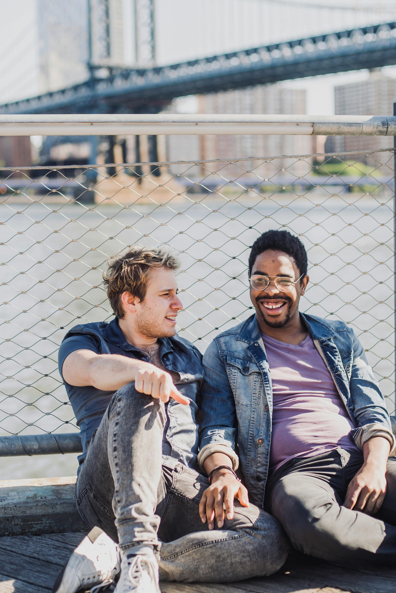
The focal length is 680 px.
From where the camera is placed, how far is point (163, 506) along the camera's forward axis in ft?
4.88

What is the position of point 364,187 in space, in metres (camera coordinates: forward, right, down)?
(14.51, 3.53, -2.33)

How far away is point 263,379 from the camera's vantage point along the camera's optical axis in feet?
5.54

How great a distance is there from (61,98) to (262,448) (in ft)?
102

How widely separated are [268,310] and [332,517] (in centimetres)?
55

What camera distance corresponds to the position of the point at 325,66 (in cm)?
2436

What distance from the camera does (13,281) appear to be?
9893 mm

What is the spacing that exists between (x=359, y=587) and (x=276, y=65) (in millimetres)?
24259

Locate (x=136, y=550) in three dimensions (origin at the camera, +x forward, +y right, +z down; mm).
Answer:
(1322, -119, 496)

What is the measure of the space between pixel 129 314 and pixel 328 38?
25.1 m

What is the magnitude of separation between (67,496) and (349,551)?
74 centimetres

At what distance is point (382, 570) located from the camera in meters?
1.49

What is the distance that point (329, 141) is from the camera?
7.96 metres

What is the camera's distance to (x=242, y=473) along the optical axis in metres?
1.65

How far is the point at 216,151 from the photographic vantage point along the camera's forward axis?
35.0m

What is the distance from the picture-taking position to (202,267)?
11.5m

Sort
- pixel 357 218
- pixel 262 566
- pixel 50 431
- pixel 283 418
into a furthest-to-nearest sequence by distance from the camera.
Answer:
pixel 357 218, pixel 50 431, pixel 283 418, pixel 262 566

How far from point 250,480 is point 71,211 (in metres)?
18.7

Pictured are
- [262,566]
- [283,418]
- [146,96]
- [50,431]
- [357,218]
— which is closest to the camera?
[262,566]

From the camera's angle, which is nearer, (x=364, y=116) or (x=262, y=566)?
(x=262, y=566)

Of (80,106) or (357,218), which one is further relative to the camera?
(80,106)

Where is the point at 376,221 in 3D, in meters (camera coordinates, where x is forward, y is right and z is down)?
(2.17, 0.57, -0.24)

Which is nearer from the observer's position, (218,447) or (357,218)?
(218,447)
